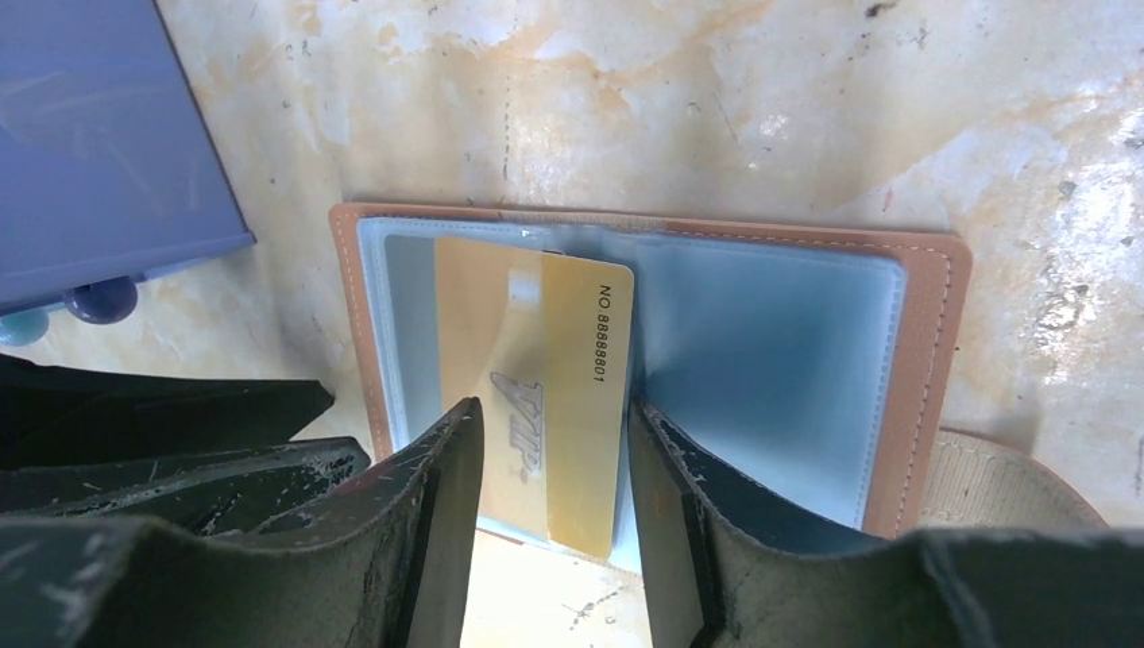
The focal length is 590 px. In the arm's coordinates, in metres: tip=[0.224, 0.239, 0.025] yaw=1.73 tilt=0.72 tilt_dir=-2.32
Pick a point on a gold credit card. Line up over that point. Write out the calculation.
Gold credit card: pixel (533, 324)
Going straight down, the gripper lands at: (561, 404)
Error right in the image ≈ -0.008 m
Error up in the image ≈ 0.021 m
Image right, in the arm's axes = (cos(yaw), sin(yaw)) = (cos(1.73), sin(1.73)) = (-0.159, 0.987)
Image up, in the arm's axes = (-sin(yaw), cos(yaw)) = (-0.987, -0.159)
Move = error right · image right + error up · image up = -0.008 · (-0.159, 0.987) + 0.021 · (-0.987, -0.159) = (-0.019, -0.011) m
Goal = tip + move = (0.224, 0.239) + (-0.019, -0.011) = (0.205, 0.228) m
Length of the move = √((-0.019)² + (-0.011)²) = 0.022 m
Lined up before the move (within 0.02 m)? 0.022 ≥ 0.02, so no
